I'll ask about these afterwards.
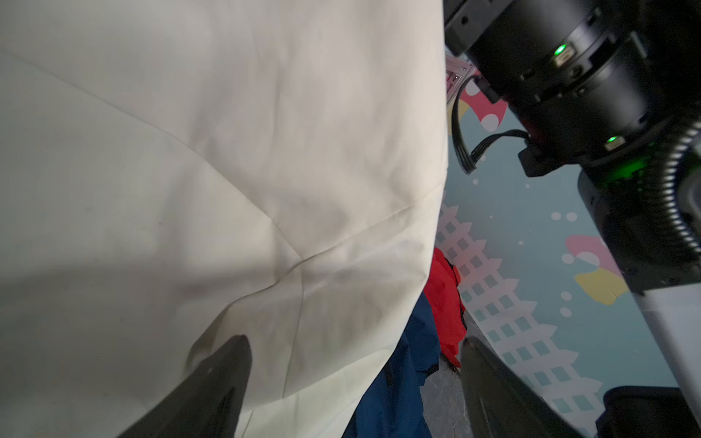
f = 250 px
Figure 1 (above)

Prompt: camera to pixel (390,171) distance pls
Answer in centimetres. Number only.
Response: 9.7

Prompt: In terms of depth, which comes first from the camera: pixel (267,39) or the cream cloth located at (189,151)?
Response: pixel (267,39)

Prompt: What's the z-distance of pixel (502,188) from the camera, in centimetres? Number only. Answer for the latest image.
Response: 64.3

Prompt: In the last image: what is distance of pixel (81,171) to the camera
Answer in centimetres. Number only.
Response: 10.1

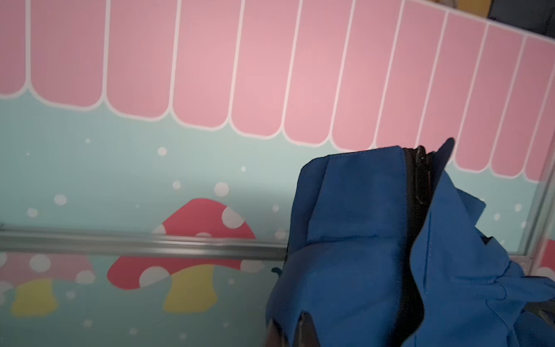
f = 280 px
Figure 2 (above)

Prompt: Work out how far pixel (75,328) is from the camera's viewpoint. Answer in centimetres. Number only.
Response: 55.7

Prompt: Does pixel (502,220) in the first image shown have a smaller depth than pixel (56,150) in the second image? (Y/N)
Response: N

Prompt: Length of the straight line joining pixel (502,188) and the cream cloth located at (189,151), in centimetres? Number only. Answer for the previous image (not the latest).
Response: 70.6

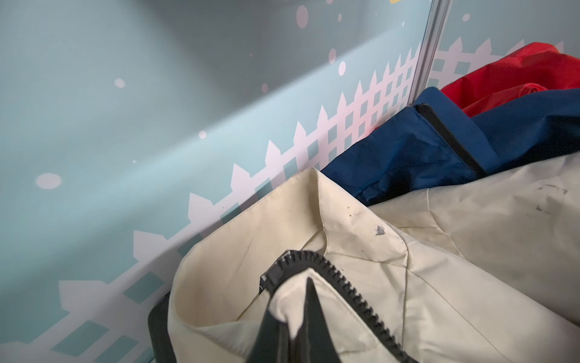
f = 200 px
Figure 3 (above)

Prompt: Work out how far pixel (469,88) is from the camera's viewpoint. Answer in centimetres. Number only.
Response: 34.4

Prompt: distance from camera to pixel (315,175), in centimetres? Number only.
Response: 22.5

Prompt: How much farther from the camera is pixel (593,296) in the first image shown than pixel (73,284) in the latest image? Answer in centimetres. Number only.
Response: 34.7

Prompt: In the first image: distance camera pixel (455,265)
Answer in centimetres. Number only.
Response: 76.9

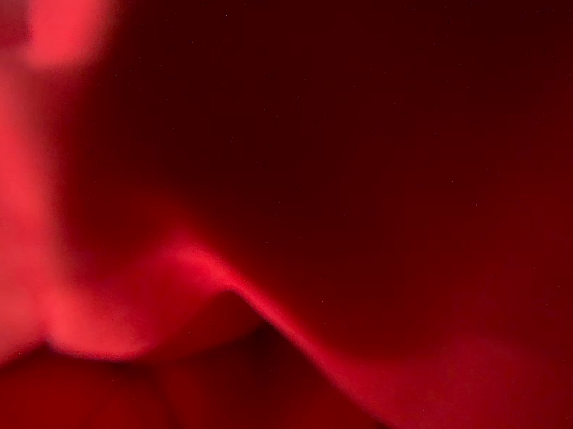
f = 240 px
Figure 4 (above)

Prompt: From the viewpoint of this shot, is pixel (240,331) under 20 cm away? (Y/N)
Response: Y

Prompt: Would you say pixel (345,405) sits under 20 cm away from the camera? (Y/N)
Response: Y

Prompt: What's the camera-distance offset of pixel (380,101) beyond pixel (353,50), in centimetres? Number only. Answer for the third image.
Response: 15.6

